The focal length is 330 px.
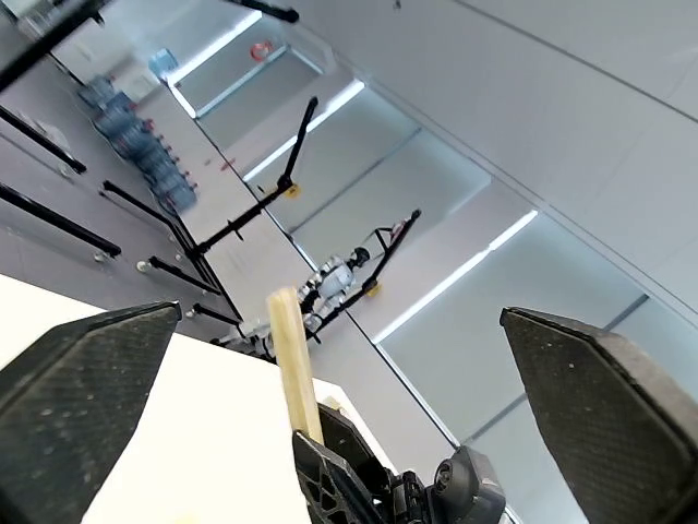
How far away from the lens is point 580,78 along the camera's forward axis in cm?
185.1

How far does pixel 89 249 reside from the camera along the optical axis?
2.00 meters

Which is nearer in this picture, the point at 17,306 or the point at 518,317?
the point at 518,317

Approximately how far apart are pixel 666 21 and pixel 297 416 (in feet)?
7.27

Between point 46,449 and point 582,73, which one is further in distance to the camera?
point 582,73

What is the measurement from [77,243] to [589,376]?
97.87 inches

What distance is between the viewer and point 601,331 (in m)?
0.07

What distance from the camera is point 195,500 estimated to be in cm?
38.0

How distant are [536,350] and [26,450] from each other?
0.322 feet

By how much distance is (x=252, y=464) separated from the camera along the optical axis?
521 mm

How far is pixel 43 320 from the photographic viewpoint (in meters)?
0.37

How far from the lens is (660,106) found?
161.0 cm

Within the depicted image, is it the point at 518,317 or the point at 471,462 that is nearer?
the point at 518,317

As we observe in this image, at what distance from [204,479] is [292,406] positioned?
1.072ft

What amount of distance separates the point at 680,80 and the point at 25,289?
237.0cm

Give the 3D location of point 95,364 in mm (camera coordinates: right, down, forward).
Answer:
(-49, 15, 64)

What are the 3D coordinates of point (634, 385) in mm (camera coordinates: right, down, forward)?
(48, 17, 55)

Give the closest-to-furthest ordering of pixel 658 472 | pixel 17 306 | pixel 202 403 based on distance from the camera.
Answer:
pixel 658 472 → pixel 17 306 → pixel 202 403

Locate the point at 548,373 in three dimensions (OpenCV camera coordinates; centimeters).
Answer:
(4.6, 2.0, 7.6)

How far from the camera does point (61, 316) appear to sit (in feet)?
1.30

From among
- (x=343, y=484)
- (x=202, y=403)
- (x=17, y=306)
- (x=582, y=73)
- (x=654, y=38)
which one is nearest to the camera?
(x=343, y=484)

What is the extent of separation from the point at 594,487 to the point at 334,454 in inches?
5.77

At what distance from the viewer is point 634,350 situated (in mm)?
62
